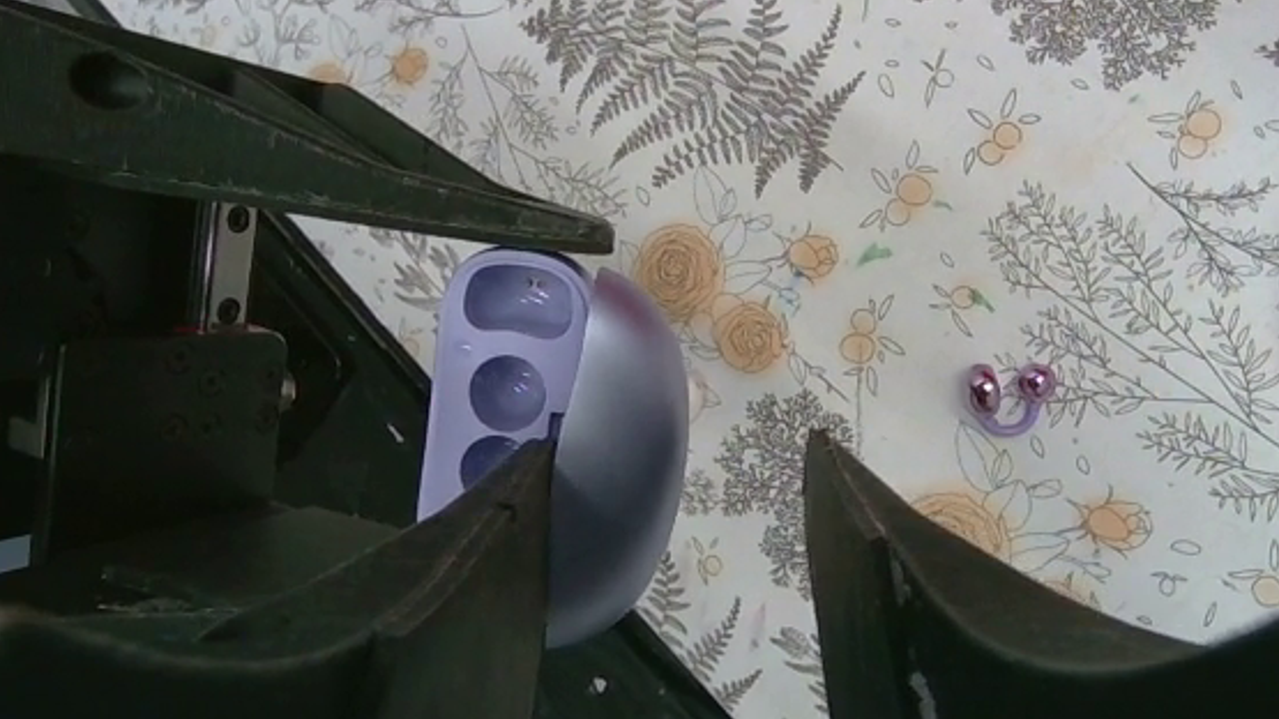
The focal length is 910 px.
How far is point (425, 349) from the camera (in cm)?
41.7
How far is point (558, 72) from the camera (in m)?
0.394
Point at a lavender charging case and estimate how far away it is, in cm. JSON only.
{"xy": [554, 353], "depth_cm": 15.4}
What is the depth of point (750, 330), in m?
0.353
